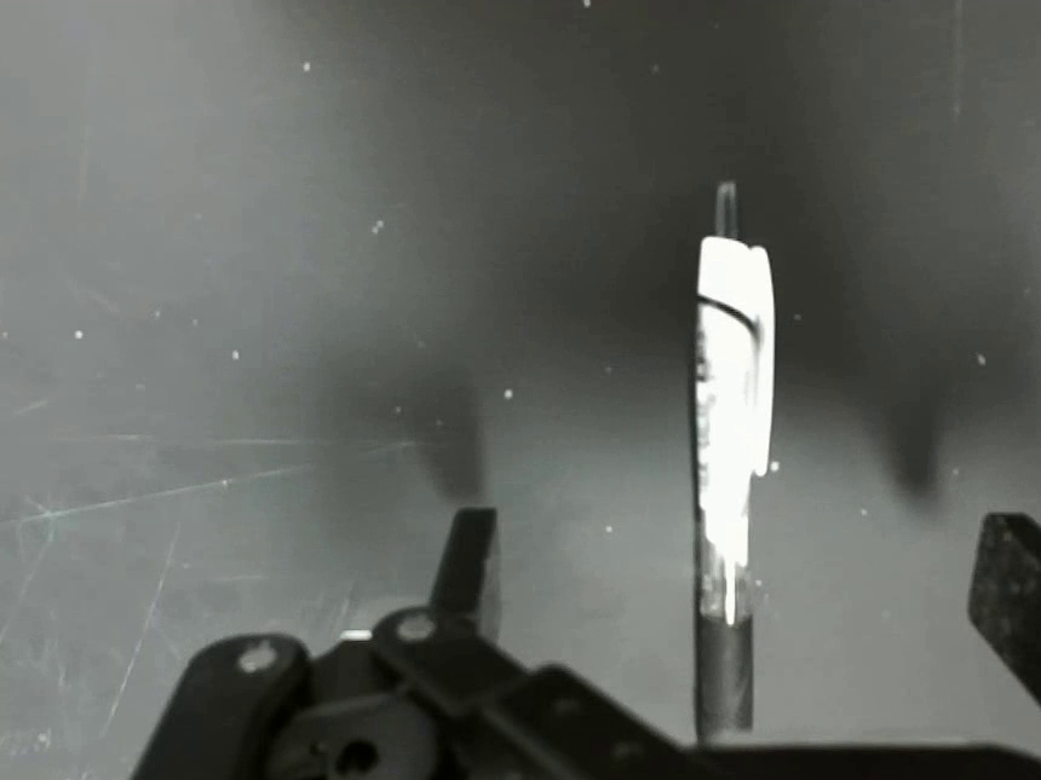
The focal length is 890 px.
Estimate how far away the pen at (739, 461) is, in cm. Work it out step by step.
Real size ≈ 1.6 cm
Edges: (692, 461), (768, 461)
Size in pixels = 768 - 692 = 76 px
Depth = focal length · real size / size in pixels = 890 · 1.6 / 76 = 18.7 cm
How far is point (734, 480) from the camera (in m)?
0.182
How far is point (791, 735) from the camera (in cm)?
20.3
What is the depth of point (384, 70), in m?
0.157
